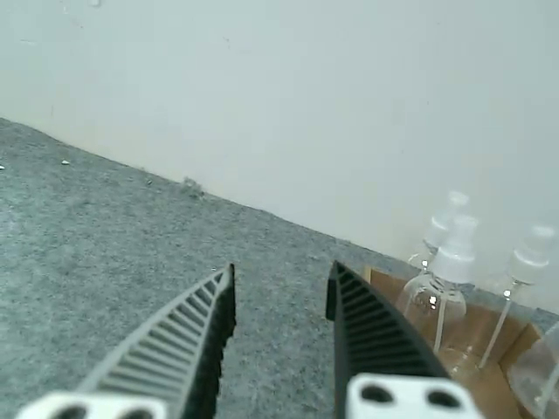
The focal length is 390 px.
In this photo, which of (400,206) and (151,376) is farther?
(400,206)

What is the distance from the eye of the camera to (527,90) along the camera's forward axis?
0.395 metres

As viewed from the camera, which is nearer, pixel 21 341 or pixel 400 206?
pixel 21 341

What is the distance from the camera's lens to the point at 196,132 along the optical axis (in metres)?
0.501

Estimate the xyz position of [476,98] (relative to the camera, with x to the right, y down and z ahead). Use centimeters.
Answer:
(20.5, -11.7, 40.8)

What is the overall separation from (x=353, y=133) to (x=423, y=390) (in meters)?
0.400

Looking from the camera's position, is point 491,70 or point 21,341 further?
point 491,70

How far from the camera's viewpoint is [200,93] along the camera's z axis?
0.480 m

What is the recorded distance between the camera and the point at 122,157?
1.795 feet

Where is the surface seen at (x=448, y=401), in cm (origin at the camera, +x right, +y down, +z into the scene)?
(3.4, 3.8, 7.8)

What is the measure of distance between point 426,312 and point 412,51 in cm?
26.4

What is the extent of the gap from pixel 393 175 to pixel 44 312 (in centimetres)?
37.3

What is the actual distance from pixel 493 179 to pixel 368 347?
407mm

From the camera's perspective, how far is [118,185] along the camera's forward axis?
1.575 feet

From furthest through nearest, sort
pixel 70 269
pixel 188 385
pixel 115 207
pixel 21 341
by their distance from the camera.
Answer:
pixel 115 207 > pixel 70 269 > pixel 21 341 > pixel 188 385

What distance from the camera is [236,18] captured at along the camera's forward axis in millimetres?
434

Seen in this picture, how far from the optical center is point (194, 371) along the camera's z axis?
0.273 feet

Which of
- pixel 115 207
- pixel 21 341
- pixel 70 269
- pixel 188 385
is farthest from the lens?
pixel 115 207

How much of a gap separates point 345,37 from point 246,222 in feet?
0.769

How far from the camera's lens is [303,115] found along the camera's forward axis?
459 mm

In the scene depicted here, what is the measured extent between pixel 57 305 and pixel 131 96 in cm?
29.0

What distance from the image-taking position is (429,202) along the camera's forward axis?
0.467 meters

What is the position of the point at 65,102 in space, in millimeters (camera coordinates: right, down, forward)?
(-284, -146, 529)
